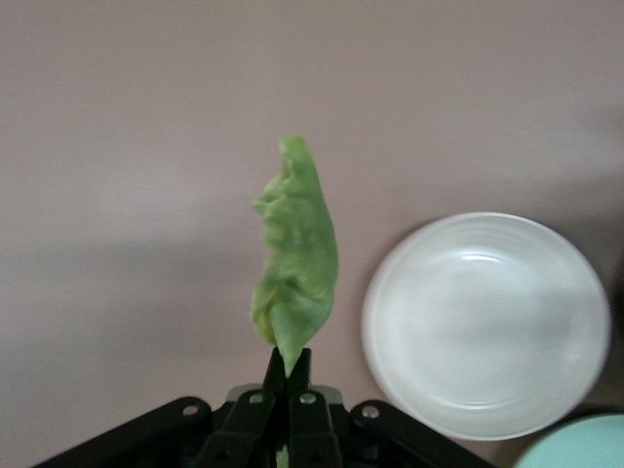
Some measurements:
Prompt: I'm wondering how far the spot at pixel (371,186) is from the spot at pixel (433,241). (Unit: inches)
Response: Approx. 2.8 in.

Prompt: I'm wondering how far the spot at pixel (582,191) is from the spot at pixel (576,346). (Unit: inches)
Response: Approx. 5.2 in.

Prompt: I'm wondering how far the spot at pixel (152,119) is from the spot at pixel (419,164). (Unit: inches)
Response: Approx. 9.9 in.

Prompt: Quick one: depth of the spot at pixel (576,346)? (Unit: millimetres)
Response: Approx. 317 mm.

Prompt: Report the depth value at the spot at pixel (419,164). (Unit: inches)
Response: Approx. 13.1 in.

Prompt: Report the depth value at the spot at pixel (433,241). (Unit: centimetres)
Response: Approx. 32.3 cm.

